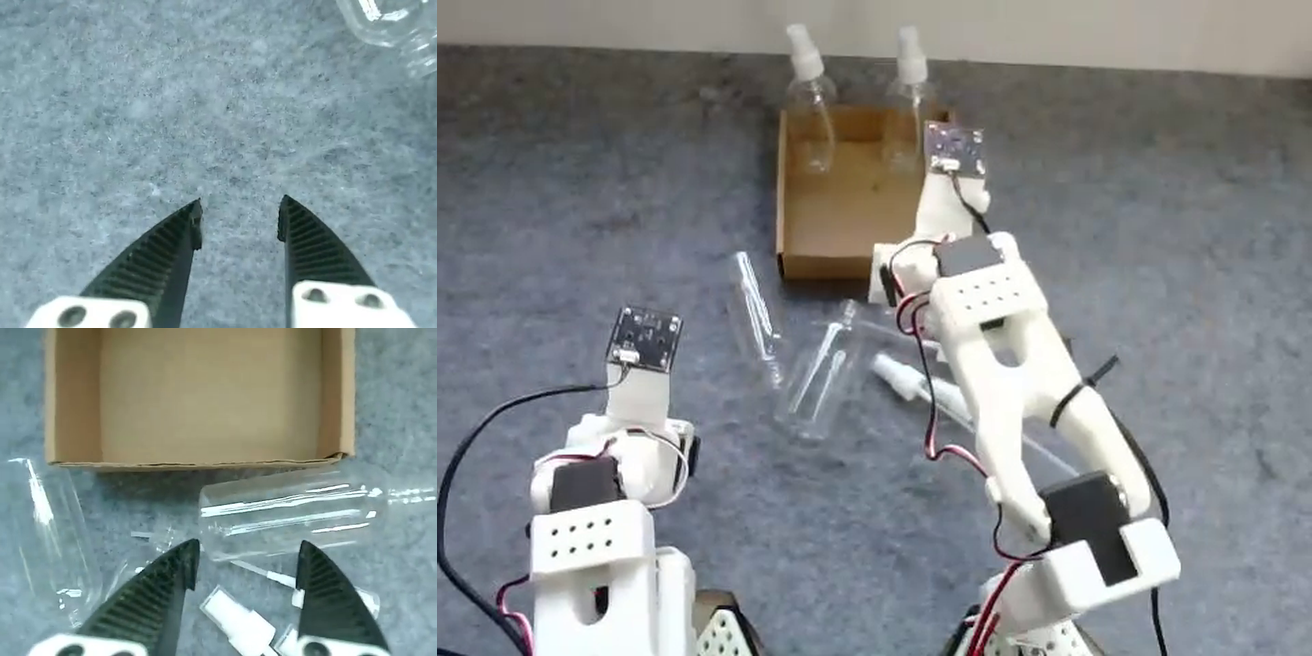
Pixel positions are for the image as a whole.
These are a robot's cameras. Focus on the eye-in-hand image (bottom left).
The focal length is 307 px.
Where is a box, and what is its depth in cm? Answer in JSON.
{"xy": [204, 389], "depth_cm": 19.4}
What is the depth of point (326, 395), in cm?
17.2
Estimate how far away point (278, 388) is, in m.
0.185
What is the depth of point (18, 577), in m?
0.217
